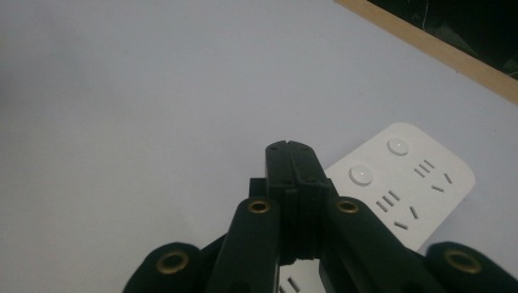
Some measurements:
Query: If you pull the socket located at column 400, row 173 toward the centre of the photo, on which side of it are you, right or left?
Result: left
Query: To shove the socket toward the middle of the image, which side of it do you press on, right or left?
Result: right
